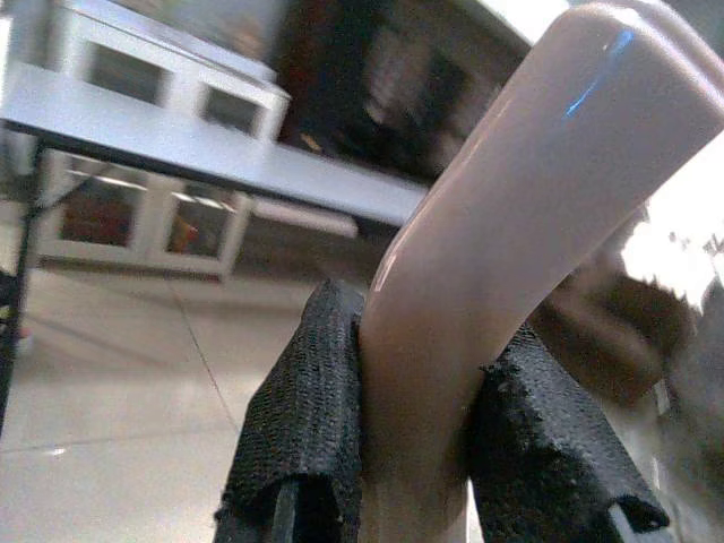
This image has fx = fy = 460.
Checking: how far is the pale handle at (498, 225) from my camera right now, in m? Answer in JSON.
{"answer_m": 0.062}
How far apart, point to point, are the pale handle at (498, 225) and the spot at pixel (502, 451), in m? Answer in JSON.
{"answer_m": 0.030}
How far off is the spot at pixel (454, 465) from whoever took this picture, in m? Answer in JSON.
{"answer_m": 0.073}
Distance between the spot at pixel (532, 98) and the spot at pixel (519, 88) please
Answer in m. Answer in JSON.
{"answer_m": 0.003}
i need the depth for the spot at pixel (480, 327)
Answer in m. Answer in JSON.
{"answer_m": 0.064}
